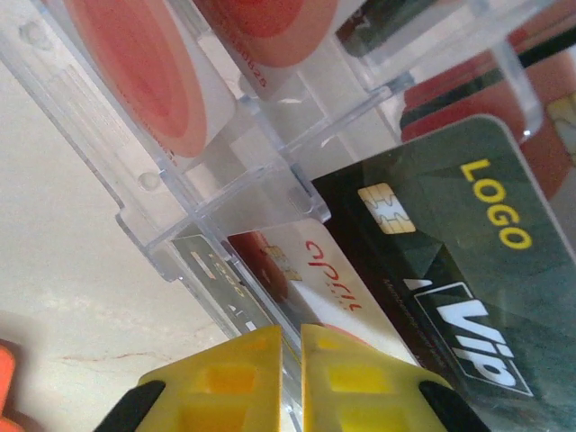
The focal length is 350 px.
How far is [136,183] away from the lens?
5.08 inches

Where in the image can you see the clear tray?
[202,212]

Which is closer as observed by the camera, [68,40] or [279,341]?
[279,341]

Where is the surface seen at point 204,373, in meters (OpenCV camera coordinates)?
(-0.016, 0.031, 0.070)

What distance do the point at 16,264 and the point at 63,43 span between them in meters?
0.083

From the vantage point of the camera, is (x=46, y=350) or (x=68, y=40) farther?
(x=46, y=350)

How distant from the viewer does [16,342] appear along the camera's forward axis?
139 mm

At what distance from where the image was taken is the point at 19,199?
0.129 meters

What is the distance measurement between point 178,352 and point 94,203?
6.8 centimetres

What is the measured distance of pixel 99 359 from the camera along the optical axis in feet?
0.469

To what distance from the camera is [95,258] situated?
13.5 cm

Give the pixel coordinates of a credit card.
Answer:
(310,270)

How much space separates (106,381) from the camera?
0.476 ft

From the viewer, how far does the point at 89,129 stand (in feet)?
0.407

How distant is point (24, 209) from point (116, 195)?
0.113 feet

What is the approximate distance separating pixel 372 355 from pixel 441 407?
0.72 inches

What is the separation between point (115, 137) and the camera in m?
0.125

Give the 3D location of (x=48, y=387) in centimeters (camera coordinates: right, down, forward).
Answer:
(-9.8, 7.0, 14.4)

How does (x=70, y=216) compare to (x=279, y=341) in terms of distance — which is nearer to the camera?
(x=279, y=341)
